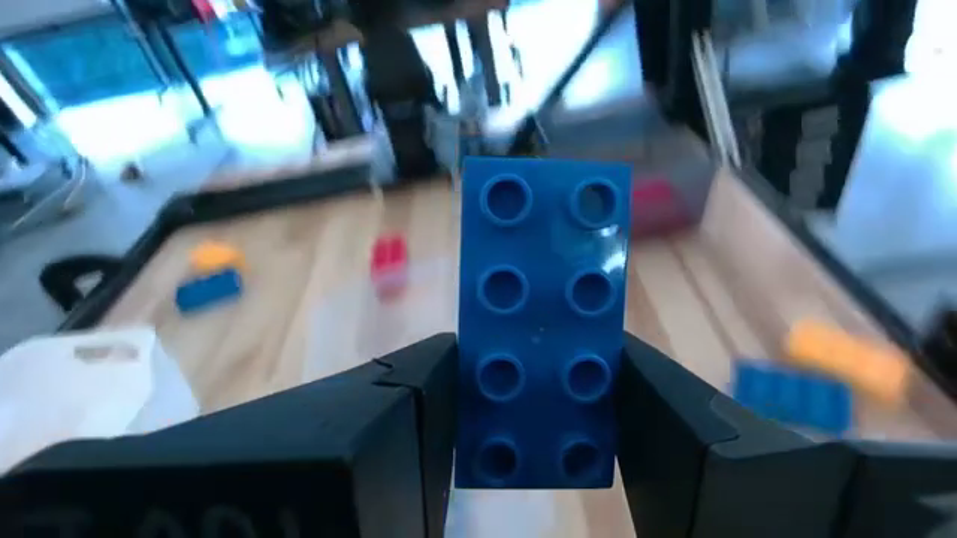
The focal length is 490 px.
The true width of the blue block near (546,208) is 0.031 m.
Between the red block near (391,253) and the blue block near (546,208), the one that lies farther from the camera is the red block.
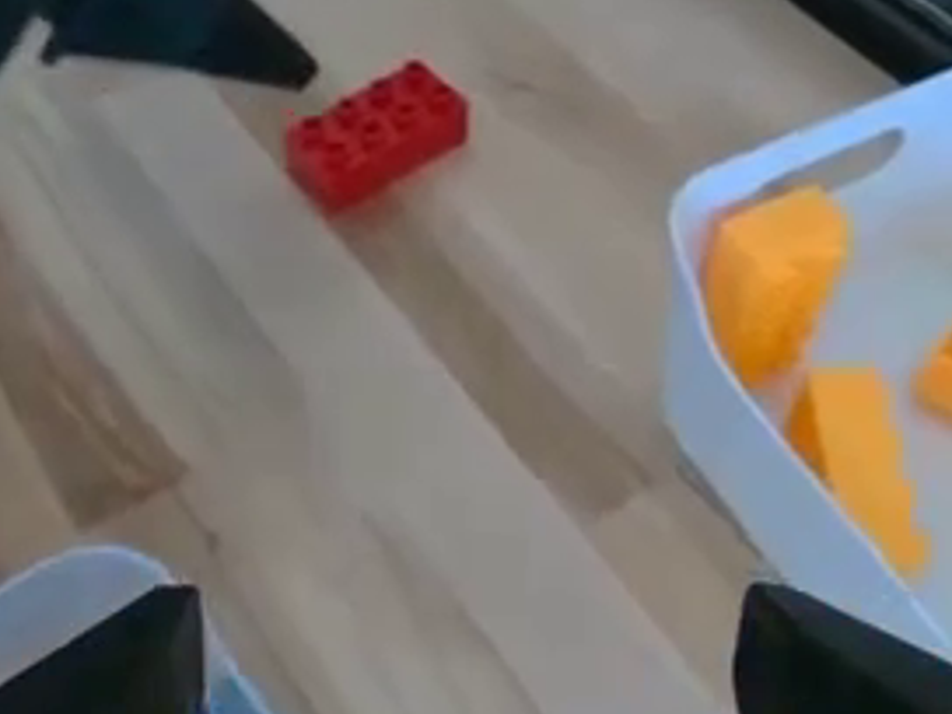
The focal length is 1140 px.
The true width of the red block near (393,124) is 0.035 m.
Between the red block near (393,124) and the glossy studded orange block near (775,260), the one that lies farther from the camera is the red block.
